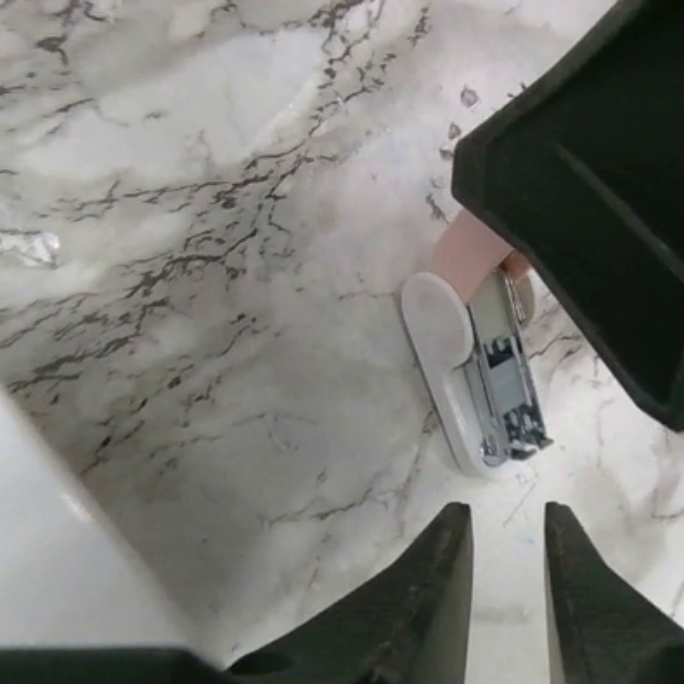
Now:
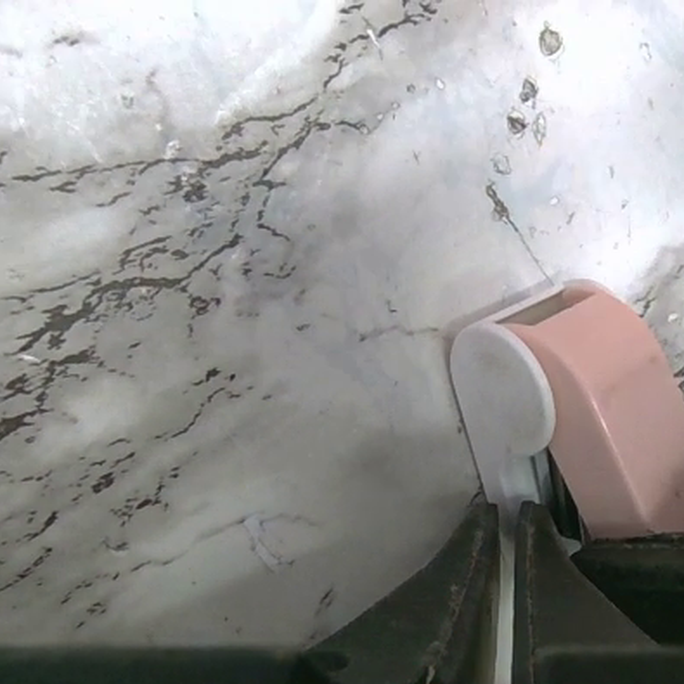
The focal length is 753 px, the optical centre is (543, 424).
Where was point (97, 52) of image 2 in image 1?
[170, 121]
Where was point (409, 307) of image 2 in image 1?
[373, 278]
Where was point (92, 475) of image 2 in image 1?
[168, 377]
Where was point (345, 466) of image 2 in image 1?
[332, 385]
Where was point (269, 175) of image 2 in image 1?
[275, 191]
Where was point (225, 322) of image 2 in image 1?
[249, 284]
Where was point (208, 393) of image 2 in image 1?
[239, 329]
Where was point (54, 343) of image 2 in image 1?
[145, 294]
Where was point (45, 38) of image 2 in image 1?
[142, 115]
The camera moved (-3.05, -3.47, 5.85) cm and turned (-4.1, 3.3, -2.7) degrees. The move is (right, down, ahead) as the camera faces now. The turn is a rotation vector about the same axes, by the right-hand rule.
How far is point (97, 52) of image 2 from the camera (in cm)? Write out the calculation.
Same point in image 1: (170, 121)
Lens distortion: small
Corrected for the turn = (170, 121) rotated by (4.1, -3.3, 2.7) degrees = (118, 26)
Shift in y = 26 - 52 = -26 px
Pixels from centre = 26 - 424 = -398 px
Depth = (focal length * move down - pixels from centre * move ahead) / shift = (753 * (-3.47) - (-398) * 5.85) / (-26) = (-2612.91 - (-2328.3)) / (-26) = -284.61 / (-26) = 10.9 cm
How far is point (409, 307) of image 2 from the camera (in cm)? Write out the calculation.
Same point in image 1: (373, 278)
Lens distortion: small
Corrected for the turn = (373, 278) rotated by (4.1, -3.3, 2.7) degrees = (332, 209)
Shift in y = 209 - 307 = -98 px
Pixels from centre = 209 - 424 = -215 px
Depth = (focal length * move down - pixels from centre * move ahead) / shift = (753 * (-3.47) - (-215) * 5.85) / (-98) = (-2612.91 - (-1257.75)) / (-98) = -1355.16 / (-98) = 13.8 cm
